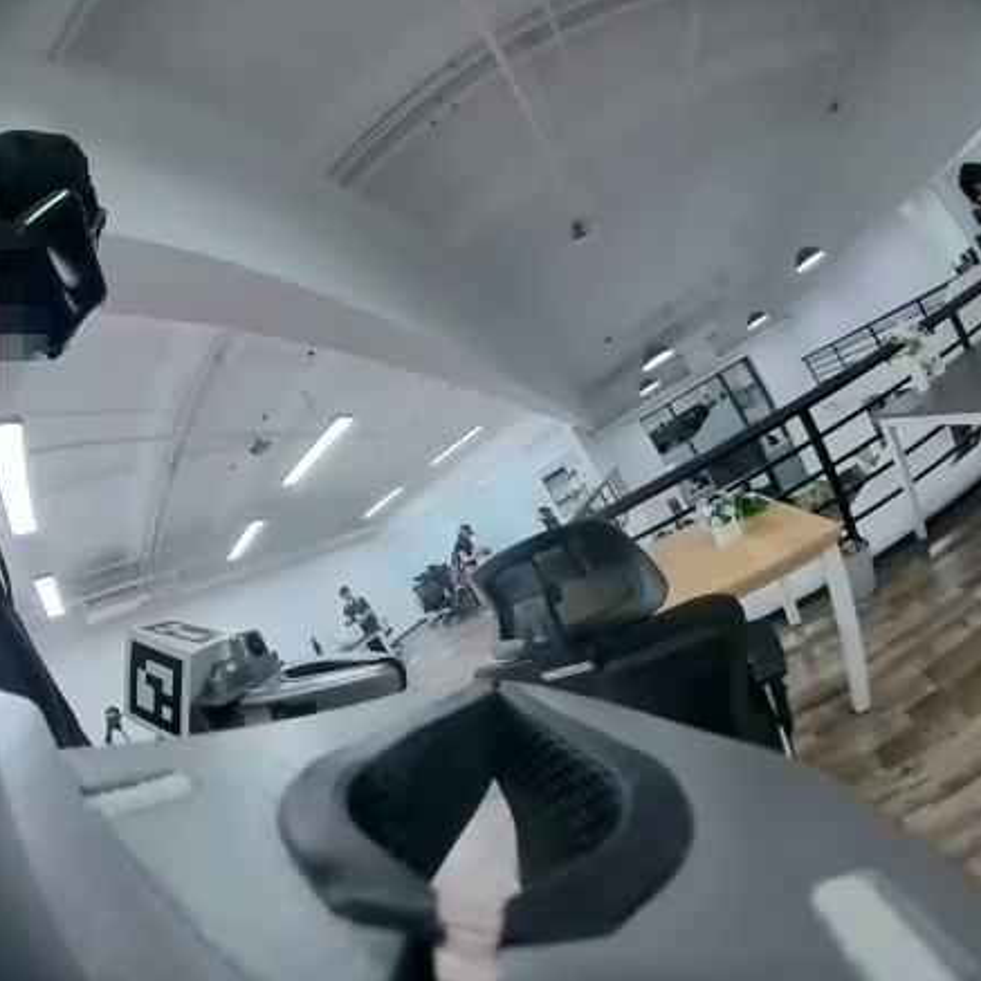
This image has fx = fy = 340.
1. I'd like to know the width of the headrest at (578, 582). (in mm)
Around 182 mm across.
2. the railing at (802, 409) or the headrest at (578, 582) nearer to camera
Going with the headrest.
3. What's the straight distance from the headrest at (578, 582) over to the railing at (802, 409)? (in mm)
Approximately 1923 mm.
